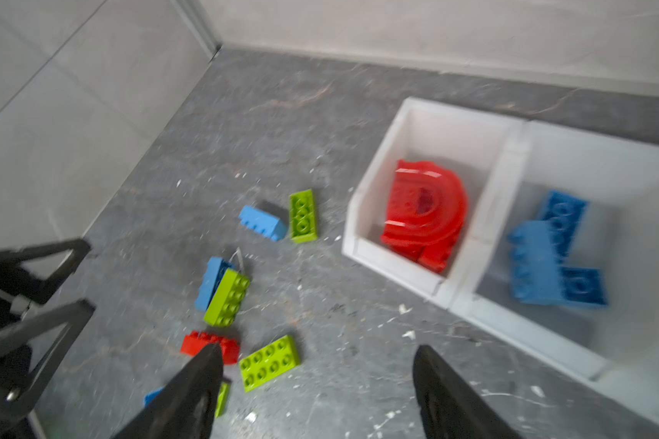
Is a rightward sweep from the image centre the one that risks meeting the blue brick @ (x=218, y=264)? no
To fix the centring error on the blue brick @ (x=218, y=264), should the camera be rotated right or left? left
